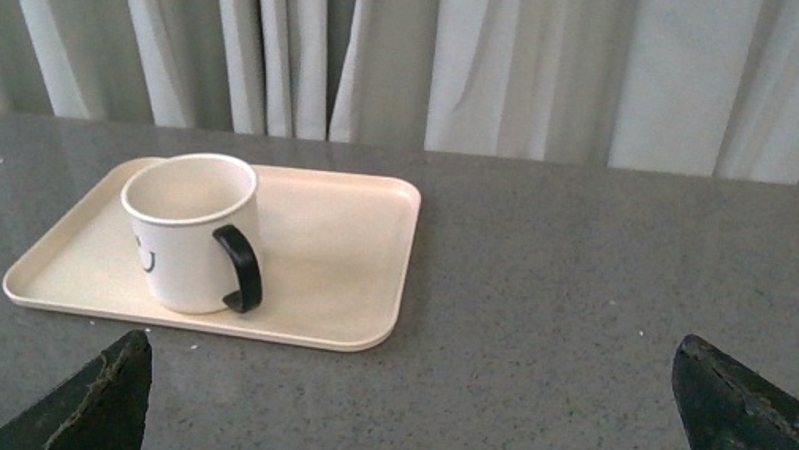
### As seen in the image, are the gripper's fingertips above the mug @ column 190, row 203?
No

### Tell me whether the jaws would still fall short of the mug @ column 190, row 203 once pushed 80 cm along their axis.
No

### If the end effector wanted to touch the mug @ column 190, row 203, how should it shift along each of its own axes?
Left 14 cm / down 16 cm / forward 34 cm

